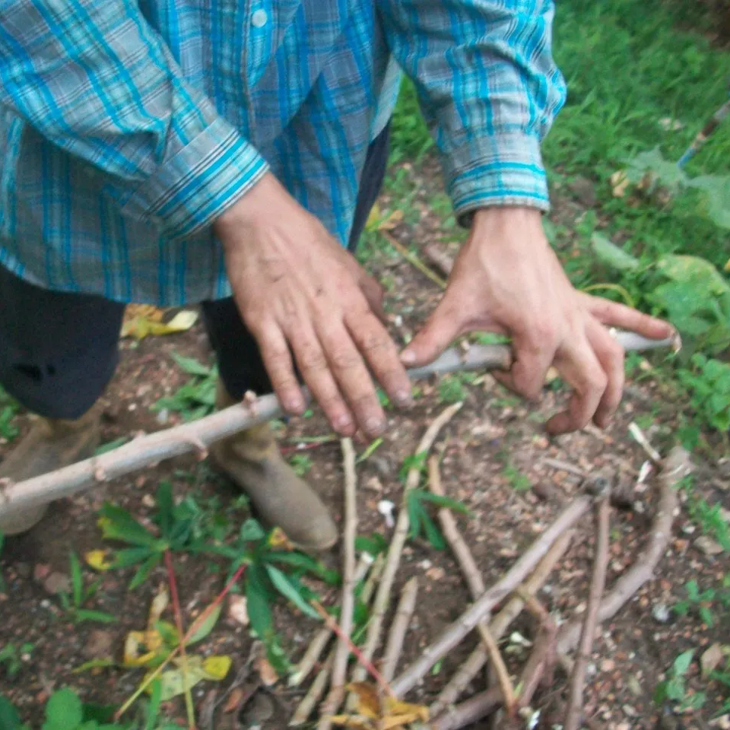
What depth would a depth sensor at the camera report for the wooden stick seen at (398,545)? 1.23 m
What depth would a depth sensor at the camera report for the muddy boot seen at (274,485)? 1.25 m
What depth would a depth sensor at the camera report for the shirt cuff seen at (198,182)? 0.78 m
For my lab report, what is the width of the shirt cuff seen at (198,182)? 0.05 m
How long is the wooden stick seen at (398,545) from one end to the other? 0.33 m
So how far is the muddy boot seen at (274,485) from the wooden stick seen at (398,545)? 0.16 m
